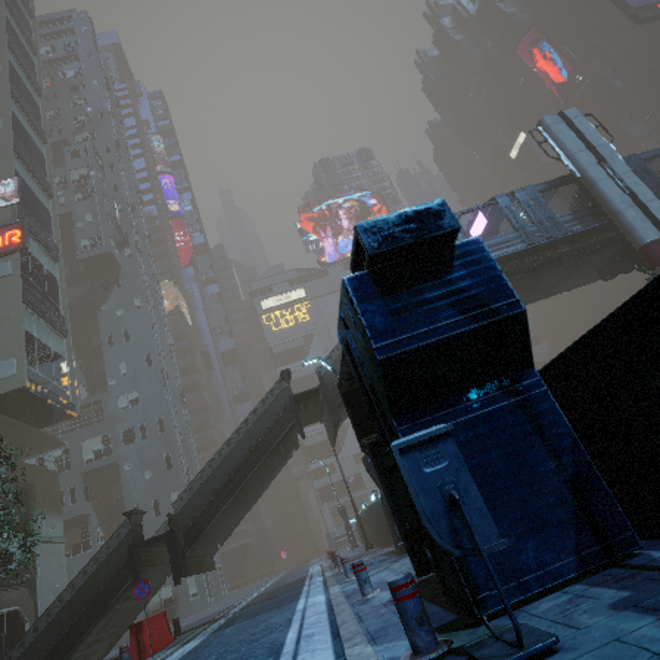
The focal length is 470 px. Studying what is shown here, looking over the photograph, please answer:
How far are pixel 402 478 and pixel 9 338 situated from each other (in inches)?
1019

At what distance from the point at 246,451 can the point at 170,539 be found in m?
3.80

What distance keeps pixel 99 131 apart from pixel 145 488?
40.5 m

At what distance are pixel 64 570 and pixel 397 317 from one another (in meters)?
30.4

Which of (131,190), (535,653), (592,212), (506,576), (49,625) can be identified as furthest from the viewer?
(131,190)

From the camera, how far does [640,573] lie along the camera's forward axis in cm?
421

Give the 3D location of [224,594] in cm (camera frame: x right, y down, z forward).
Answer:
(-897, 2188, 4126)

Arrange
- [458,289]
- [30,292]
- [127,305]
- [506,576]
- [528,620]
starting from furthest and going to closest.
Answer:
[127,305]
[30,292]
[458,289]
[506,576]
[528,620]

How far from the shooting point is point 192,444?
44651 millimetres

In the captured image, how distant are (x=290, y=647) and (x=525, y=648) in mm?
4870

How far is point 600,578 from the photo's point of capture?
453 centimetres

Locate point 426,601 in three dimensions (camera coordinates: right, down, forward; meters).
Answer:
(1.23, 3.48, 6.54)

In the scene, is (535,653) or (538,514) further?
(538,514)

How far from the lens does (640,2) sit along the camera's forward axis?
153 ft

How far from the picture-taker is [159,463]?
3795cm

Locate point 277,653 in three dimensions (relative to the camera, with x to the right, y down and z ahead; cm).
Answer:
(-76, 449, 703)

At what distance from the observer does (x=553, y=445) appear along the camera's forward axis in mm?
5111

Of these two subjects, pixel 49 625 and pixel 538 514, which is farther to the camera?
pixel 49 625

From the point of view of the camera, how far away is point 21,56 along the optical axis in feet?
117

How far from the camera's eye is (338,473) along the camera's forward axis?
80952 mm

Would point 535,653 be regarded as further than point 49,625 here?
No

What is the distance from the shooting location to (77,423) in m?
40.0

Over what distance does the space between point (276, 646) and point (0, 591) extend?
2071 centimetres
